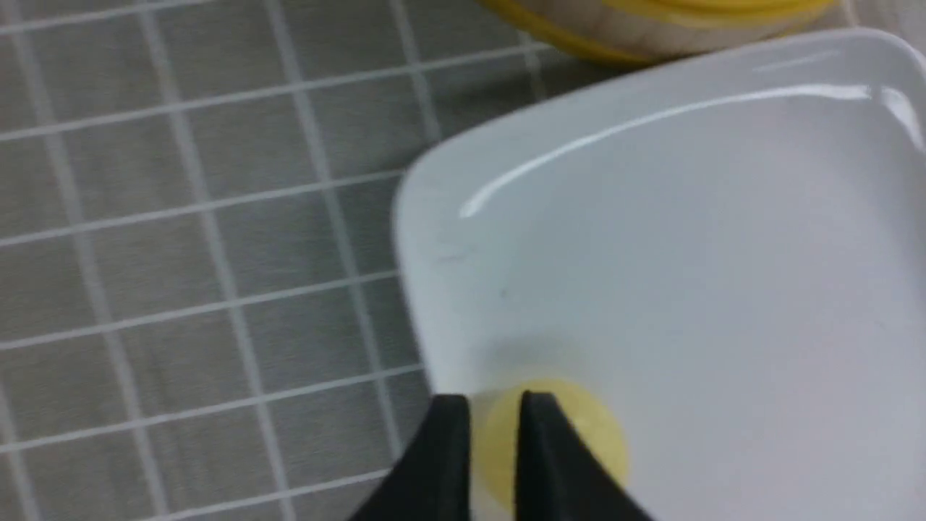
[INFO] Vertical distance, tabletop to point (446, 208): 2 cm
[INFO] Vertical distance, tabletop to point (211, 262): 0 cm
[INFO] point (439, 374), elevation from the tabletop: 2 cm
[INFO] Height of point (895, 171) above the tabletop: 2 cm
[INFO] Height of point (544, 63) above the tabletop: 0 cm
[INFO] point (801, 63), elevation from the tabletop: 2 cm
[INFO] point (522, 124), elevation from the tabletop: 2 cm
